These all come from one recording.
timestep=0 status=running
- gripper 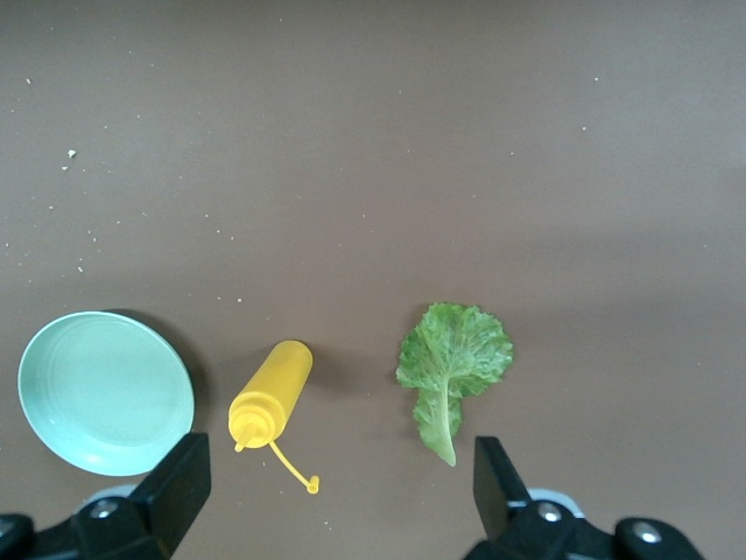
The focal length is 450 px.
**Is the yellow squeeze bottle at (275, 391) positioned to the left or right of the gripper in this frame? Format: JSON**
{"value": "left"}

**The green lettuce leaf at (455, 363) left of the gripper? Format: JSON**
{"value": false}

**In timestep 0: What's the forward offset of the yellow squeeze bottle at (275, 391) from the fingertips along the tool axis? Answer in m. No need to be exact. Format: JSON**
{"value_m": 0.21}

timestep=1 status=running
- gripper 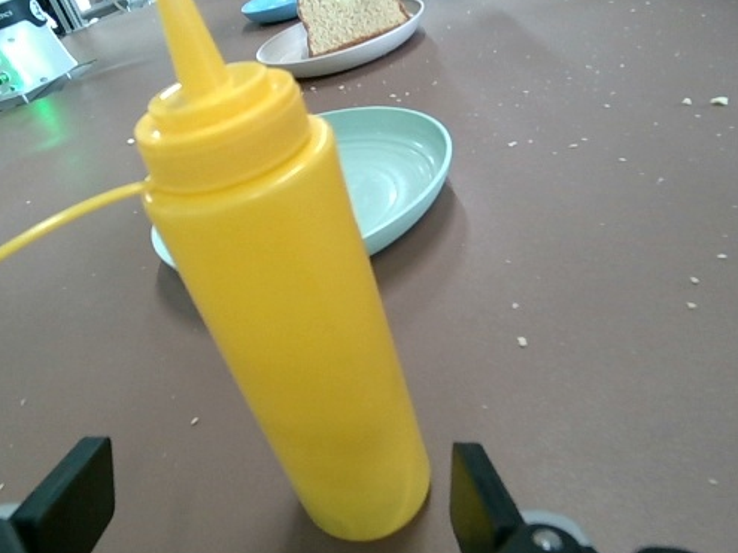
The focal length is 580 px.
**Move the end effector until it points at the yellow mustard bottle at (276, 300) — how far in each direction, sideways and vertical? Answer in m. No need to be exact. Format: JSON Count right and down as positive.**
{"right_m": 0.00, "down_m": -0.05}

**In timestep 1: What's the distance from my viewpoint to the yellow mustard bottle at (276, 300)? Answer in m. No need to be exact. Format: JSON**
{"value_m": 0.13}

